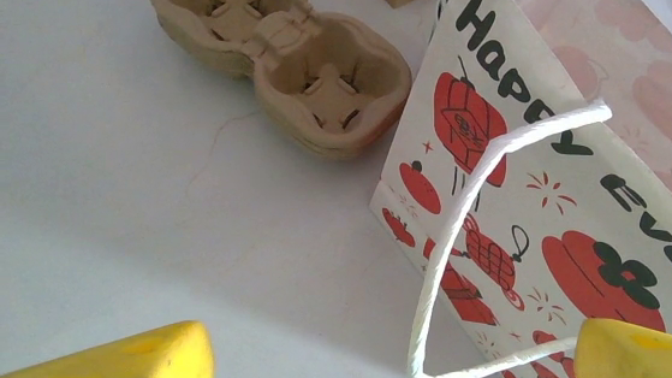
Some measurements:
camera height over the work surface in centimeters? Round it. About 36 cm
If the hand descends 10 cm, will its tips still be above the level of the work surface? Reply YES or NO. YES
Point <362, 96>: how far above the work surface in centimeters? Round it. About 3 cm
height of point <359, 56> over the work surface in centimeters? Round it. About 6 cm
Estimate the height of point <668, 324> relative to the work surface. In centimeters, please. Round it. About 20 cm
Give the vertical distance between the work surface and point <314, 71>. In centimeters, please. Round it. About 4 cm
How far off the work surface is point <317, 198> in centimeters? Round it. About 0 cm
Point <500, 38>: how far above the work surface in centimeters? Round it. About 25 cm
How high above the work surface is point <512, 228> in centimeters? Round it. About 16 cm
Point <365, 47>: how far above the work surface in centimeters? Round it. About 7 cm
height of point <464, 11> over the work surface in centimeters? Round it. About 24 cm
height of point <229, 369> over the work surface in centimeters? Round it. About 0 cm
